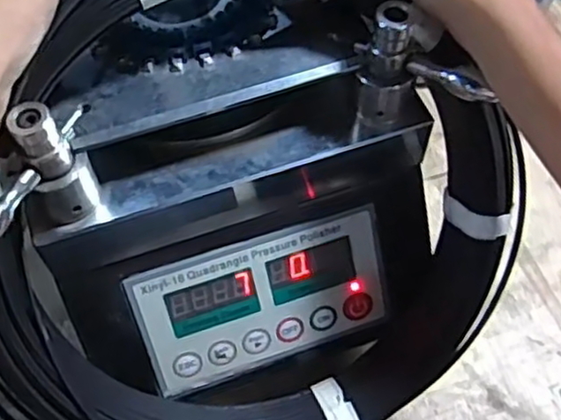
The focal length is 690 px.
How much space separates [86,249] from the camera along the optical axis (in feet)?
1.29

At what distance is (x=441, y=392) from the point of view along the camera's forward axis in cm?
53.5

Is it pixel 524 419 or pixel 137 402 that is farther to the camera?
pixel 524 419

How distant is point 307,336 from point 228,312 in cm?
5.5

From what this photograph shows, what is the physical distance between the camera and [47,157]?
31.1 cm

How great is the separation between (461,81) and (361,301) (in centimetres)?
15.6

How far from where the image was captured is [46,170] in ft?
1.04

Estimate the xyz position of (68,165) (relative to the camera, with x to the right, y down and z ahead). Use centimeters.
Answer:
(-10.1, -2.1, 32.3)

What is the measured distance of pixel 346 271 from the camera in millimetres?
421

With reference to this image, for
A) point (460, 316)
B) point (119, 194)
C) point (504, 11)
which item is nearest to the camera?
point (504, 11)

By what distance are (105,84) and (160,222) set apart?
0.378 ft

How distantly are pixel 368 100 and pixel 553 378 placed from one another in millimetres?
301

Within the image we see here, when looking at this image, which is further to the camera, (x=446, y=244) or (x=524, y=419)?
(x=524, y=419)

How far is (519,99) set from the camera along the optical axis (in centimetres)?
31.2

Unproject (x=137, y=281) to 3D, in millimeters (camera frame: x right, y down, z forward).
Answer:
(-81, 40, 386)

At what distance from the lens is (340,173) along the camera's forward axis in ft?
1.49

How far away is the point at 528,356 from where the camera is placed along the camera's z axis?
548 millimetres

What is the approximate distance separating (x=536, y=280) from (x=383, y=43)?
0.33 m

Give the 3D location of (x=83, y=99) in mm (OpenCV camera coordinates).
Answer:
(-97, -54, 336)

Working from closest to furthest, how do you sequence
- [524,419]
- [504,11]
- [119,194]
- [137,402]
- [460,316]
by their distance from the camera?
[504,11] < [119,194] < [137,402] < [460,316] < [524,419]

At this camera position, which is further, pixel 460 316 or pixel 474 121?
pixel 460 316

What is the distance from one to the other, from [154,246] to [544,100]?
0.783 feet

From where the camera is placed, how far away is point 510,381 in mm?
538
